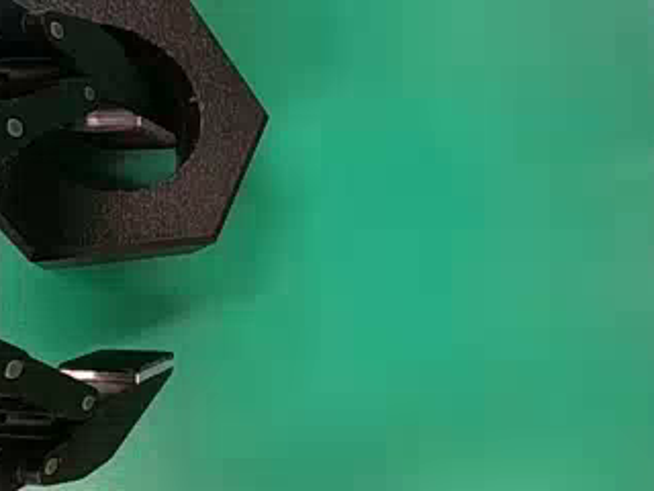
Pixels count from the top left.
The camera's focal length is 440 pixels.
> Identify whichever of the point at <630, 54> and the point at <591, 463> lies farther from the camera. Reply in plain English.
Comparing the point at <591, 463> and the point at <630, 54>, the more distant object is the point at <630, 54>.
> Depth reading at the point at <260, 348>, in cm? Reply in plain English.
The point at <260, 348> is at a depth of 20.3 centimetres.
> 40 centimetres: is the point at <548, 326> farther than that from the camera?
no
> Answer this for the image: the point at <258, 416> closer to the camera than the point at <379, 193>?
yes
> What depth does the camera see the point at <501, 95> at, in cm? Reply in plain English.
The z-distance from the camera to the point at <501, 95> is 29.1 centimetres.
